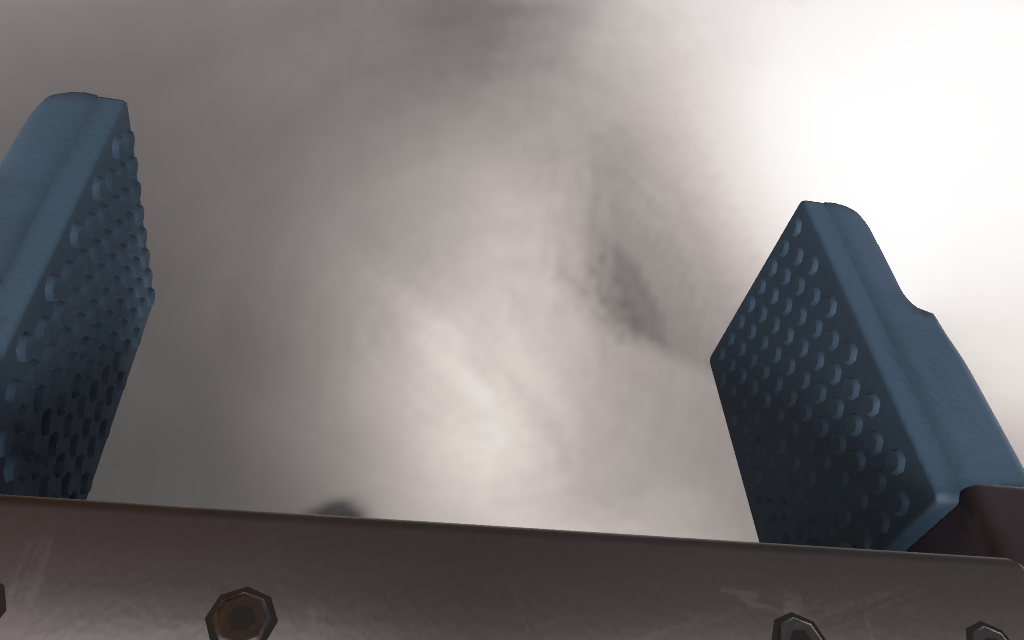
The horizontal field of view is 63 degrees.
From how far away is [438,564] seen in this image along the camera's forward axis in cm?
6.5

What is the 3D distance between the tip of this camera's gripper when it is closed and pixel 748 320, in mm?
48

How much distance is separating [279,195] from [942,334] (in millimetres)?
198

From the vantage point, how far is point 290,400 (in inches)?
13.00

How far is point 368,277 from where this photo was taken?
0.284 meters

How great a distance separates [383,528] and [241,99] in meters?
0.194

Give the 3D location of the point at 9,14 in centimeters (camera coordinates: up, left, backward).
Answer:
(7.7, 12.6, -21.1)

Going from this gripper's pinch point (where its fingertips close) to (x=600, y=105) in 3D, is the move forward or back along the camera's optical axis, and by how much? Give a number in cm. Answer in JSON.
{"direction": "forward", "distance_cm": 10.8}

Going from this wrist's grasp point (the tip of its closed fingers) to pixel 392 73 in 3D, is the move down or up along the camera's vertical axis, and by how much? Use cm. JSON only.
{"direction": "up", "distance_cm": 5.6}

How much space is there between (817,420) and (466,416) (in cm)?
23.8

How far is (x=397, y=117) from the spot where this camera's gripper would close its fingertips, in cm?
12.0

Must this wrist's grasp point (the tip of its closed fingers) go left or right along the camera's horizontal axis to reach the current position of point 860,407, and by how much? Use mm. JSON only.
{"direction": "right", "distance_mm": 51}

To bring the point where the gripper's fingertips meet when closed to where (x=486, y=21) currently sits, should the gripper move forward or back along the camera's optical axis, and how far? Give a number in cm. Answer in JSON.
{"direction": "forward", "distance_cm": 8.8}

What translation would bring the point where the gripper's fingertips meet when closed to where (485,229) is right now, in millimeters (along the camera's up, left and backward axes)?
(18, 2, -140)

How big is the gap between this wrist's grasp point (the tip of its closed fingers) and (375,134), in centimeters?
12.4

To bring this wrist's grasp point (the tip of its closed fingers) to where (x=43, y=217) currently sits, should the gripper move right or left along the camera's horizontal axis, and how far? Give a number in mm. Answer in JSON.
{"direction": "left", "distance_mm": 44}

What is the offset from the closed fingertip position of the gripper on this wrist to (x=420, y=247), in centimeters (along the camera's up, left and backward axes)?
(1.3, 2.3, -14.4)

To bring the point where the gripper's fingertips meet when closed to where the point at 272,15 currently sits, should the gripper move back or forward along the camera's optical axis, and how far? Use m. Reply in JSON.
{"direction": "forward", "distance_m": 0.084}

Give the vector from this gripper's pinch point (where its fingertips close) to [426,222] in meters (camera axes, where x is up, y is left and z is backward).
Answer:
(0.020, 0.020, -0.137)

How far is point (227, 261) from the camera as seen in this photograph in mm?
275
